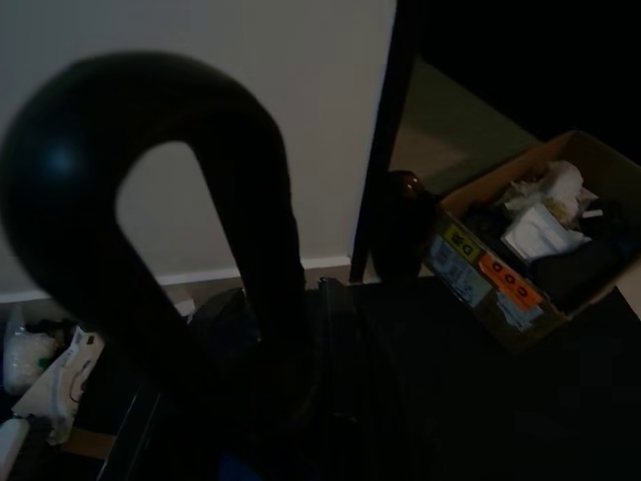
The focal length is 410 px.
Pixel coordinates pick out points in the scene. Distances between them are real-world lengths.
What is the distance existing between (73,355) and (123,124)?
76.4 centimetres

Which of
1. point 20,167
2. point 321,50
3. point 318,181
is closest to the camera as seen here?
point 20,167

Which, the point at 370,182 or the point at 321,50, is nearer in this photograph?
the point at 321,50

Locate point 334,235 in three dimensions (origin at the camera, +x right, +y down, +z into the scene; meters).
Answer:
(0.026, 0.004, 0.723)

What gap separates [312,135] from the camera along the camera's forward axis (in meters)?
0.549

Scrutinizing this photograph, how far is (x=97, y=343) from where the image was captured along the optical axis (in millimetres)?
690

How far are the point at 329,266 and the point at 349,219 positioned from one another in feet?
0.402

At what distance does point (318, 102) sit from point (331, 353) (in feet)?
1.572

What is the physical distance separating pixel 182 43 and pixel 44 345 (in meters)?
0.554

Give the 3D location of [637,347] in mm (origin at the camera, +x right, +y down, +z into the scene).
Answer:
(606, 217, 766)

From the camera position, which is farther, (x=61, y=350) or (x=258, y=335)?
(x=61, y=350)

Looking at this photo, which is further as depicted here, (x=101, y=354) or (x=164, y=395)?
(x=101, y=354)

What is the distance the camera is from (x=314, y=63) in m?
0.468

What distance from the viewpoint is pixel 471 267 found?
2.415 ft

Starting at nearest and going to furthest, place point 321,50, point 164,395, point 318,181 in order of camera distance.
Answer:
point 164,395
point 321,50
point 318,181

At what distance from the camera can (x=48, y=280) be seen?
44 mm

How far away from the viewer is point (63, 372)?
2.140 feet

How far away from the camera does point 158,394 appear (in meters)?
0.065

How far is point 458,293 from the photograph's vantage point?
80.2cm

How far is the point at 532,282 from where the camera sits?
67.2 cm

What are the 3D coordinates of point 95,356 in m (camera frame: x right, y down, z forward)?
(-0.380, 0.209, 0.684)

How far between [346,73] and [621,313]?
2.468 ft

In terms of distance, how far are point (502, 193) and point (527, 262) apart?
237 mm
